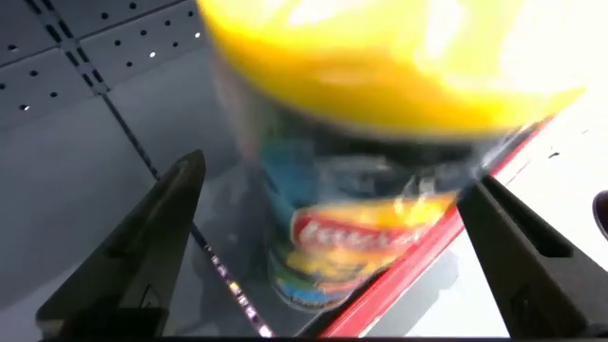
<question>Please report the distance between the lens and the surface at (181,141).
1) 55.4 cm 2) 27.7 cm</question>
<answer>2) 27.7 cm</answer>
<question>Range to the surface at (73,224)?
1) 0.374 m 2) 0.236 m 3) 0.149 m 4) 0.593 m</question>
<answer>2) 0.236 m</answer>
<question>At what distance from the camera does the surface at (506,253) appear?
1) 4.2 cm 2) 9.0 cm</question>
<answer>2) 9.0 cm</answer>
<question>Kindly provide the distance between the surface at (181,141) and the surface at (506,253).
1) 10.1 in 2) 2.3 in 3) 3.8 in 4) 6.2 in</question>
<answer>1) 10.1 in</answer>
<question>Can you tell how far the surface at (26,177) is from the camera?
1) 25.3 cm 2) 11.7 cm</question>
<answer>1) 25.3 cm</answer>
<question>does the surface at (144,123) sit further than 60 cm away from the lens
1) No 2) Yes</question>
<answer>1) No</answer>
